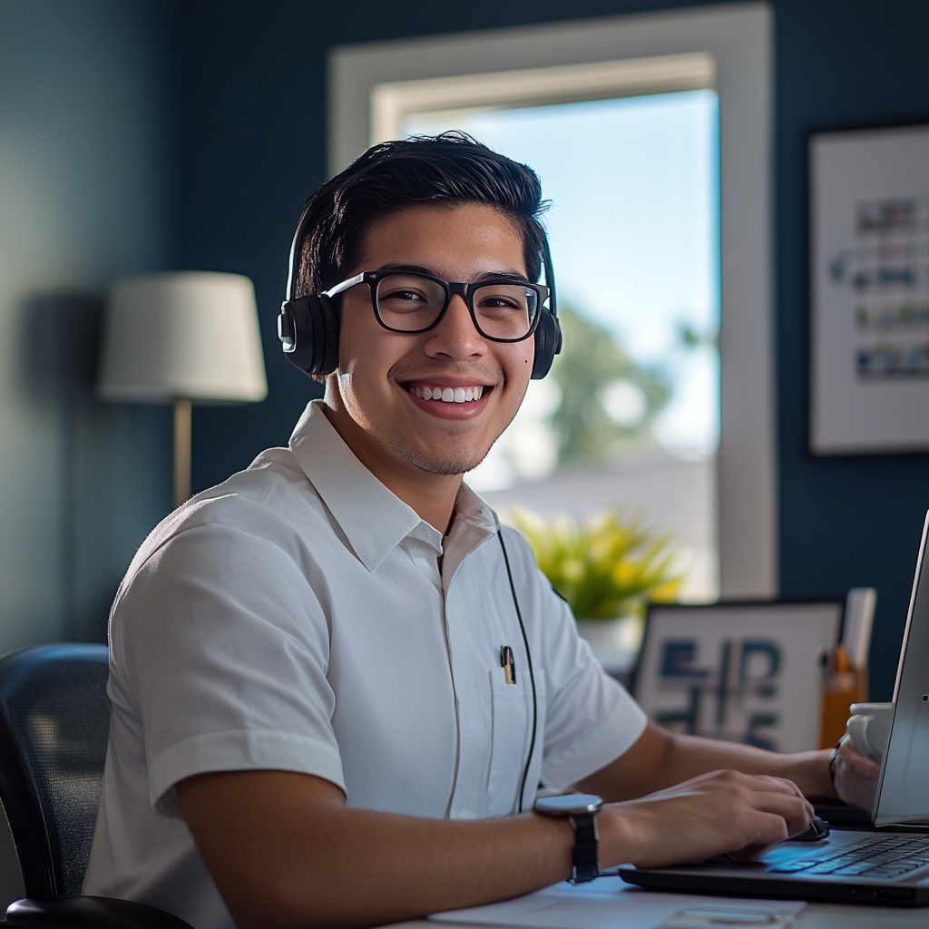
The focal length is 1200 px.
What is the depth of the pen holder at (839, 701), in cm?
196.2
